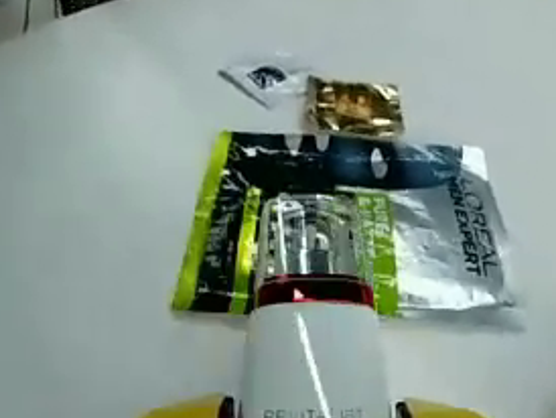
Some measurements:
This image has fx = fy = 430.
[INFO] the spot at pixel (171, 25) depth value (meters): 0.373
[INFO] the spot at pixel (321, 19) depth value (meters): 0.383
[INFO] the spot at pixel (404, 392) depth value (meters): 0.150
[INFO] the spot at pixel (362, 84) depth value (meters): 0.295
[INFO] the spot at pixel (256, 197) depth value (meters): 0.218
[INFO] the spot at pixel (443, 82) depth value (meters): 0.309
